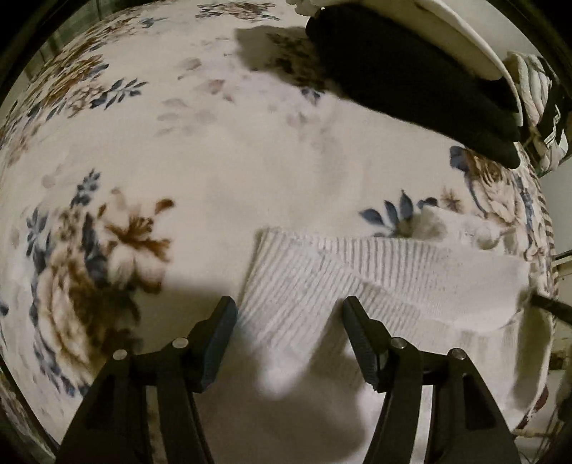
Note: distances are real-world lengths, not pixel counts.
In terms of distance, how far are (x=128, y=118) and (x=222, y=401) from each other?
0.279 meters

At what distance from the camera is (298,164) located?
176 millimetres

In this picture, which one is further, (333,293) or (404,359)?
(333,293)

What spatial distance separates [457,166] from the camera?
0.213m

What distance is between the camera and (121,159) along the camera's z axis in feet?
0.501

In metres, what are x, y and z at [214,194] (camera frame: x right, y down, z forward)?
(-0.055, -0.035, 0.158)

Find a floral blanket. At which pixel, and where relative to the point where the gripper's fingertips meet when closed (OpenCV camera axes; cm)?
(178, 142), offset (-9.8, -12.3, 3.5)

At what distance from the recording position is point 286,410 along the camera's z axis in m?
0.108

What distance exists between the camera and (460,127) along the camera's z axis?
0.666 feet

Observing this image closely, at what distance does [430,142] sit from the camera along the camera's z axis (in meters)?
0.216

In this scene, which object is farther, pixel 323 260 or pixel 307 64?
pixel 307 64

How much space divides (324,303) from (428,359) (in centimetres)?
7.6

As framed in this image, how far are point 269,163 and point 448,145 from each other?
0.251 metres

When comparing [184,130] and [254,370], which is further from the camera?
[184,130]

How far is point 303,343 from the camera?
125 mm

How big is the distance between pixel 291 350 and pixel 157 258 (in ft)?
0.367

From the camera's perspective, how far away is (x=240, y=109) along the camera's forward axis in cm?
18.5

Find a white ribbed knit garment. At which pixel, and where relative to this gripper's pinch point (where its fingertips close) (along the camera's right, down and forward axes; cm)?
(375, 278), offset (6.1, -0.9, 1.0)

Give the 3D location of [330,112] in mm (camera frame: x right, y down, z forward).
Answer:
(45, -135, 200)
